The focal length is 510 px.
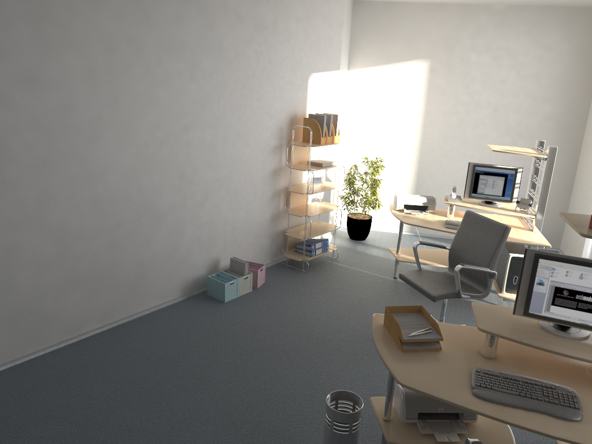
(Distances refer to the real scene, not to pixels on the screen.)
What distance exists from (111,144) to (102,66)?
1.87 ft

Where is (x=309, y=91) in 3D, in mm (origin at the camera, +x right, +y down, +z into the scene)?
(143, -1439, 5633)

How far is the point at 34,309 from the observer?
372 cm

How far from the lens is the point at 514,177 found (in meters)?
5.11

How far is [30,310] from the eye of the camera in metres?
3.70

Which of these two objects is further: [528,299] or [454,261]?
[454,261]

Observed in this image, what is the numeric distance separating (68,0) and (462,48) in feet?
15.4

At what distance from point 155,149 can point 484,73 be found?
432 cm

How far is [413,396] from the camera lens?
2.85 m

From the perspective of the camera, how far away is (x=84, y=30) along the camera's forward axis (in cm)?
356

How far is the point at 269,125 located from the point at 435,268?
2513 mm

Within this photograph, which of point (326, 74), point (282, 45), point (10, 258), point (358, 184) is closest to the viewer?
point (10, 258)

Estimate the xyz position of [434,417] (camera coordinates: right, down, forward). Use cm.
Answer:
(78, 110, 288)

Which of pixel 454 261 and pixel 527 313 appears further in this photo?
pixel 454 261

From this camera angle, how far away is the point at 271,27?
497 cm

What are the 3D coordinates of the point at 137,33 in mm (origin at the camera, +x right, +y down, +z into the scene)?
(-1199, -1426, 3872)

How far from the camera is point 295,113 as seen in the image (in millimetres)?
5534

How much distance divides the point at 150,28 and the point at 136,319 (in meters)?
2.39

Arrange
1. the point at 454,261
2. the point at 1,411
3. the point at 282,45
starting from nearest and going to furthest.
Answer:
1. the point at 1,411
2. the point at 454,261
3. the point at 282,45

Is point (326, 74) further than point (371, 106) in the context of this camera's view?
No

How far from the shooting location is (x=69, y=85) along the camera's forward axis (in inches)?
140

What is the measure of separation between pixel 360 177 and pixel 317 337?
2.98 m

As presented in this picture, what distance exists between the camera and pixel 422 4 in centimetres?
635
